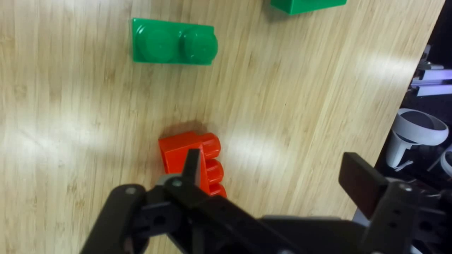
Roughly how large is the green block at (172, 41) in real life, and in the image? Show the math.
Actual size ≈ 6.1 cm
Edges: (132, 40), (217, 44)
Apparent size = sqrt((217 - 132)^2 + (44 - 40)^2) = 85 px
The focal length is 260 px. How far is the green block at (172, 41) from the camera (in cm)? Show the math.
Distance = focal length * actual size / apparent size = 260 * 6.1 / 85 = 18.7 cm
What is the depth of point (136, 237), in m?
0.10
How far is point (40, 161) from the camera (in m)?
0.23
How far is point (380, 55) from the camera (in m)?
0.34
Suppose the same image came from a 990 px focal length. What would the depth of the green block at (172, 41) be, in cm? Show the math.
Distance = focal length * actual size / apparent size = 990 * 6.1 / 85 = 71.0 cm
